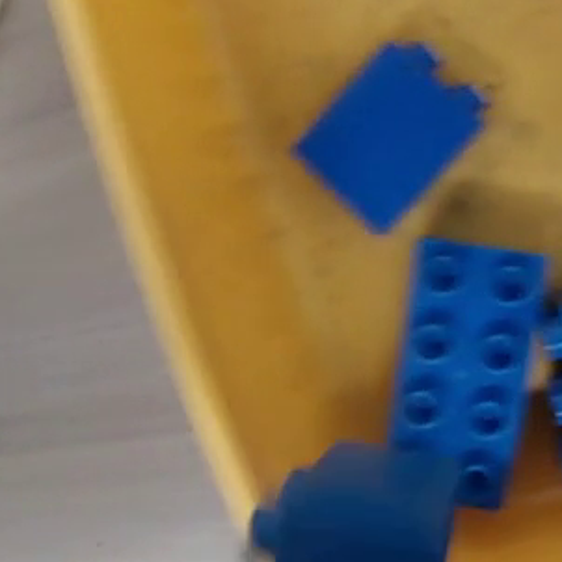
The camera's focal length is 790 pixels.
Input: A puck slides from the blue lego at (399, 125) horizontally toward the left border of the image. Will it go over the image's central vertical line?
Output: yes
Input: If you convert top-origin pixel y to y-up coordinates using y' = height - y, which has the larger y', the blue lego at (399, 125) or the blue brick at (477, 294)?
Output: the blue lego
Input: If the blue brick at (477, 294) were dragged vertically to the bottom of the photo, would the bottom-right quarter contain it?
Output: yes
